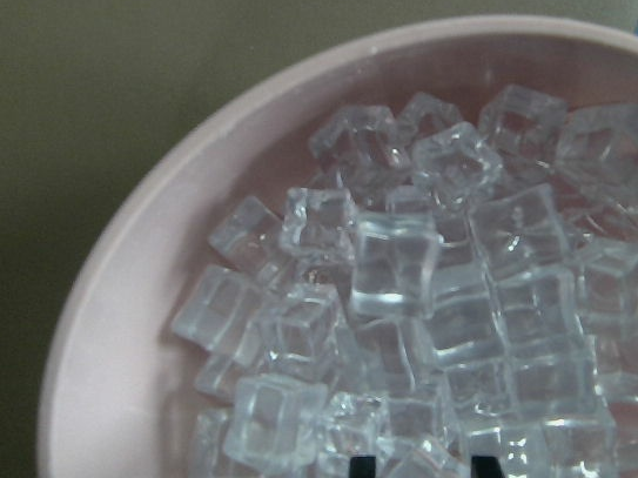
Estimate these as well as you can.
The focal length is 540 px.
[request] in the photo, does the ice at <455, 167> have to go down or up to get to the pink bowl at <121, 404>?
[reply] Down.
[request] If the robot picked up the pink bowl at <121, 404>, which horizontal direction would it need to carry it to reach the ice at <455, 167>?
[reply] Right.
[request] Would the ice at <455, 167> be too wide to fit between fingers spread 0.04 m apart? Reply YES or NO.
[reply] NO.
